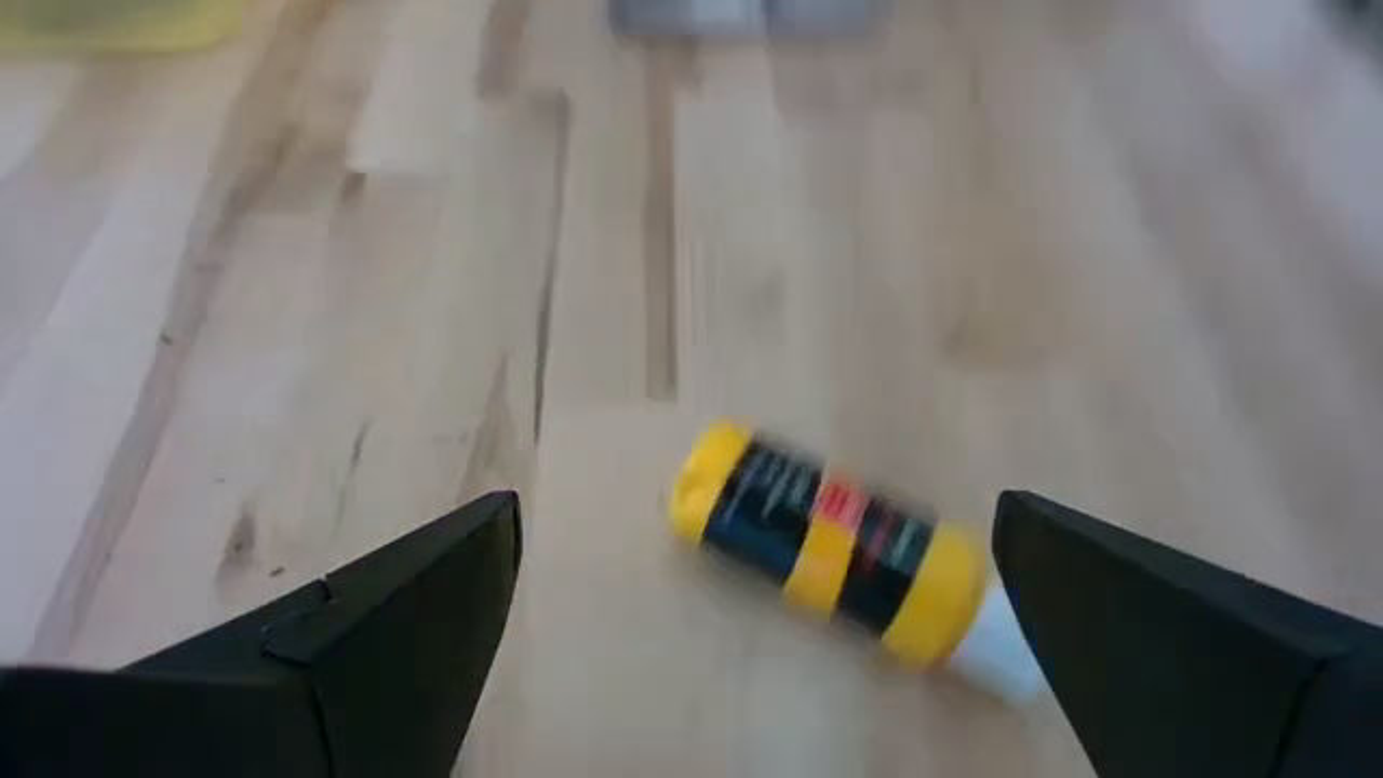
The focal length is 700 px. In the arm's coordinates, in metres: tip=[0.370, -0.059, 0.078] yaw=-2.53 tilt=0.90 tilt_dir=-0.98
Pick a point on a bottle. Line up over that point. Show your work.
Bottle: at (843, 539)
Spot straight below the gripper: (725, 649)
Offset right in the image ≈ 0.027 m
Offset up in the image ≈ 0.019 m
Image right, in the arm's axes = (cos(yaw), sin(yaw)) = (cos(-2.53), sin(-2.53)) = (-0.819, -0.574)
Image up, in the arm's axes = (-sin(yaw), cos(yaw)) = (0.574, -0.819)
Move = offset right × image right + offset up × image up = 0.027 × (-0.819, -0.574) + 0.019 × (0.574, -0.819) = (-0.011, -0.031) m
New position = tip + move = (0.370, -0.059) + (-0.011, -0.031) = (0.359, -0.090) m
Length of the move = √((-0.011)² + (-0.031)²) = 0.033 m
Lined up already (within 0.02 m)? 0.033 ≥ 0.02, so no
